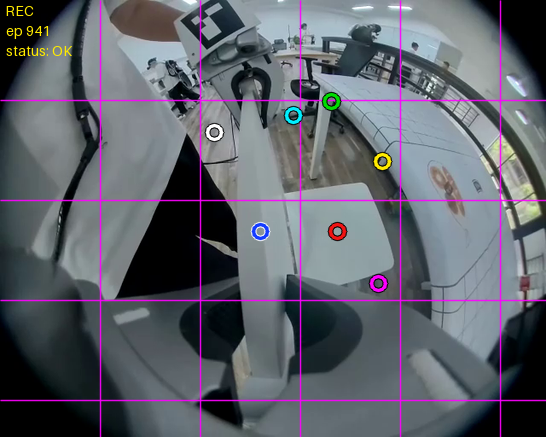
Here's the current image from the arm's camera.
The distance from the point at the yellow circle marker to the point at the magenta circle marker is 102.8 cm.
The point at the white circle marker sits 158.6 cm from the camera.
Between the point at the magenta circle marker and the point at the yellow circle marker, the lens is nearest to the point at the magenta circle marker.
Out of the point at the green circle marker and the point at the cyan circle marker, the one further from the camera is the point at the cyan circle marker.
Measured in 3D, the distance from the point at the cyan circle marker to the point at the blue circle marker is 184.4 cm.
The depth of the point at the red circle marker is 46.9 cm.
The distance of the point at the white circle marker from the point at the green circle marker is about 170.5 cm.
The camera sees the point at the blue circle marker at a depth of 8.8 cm.
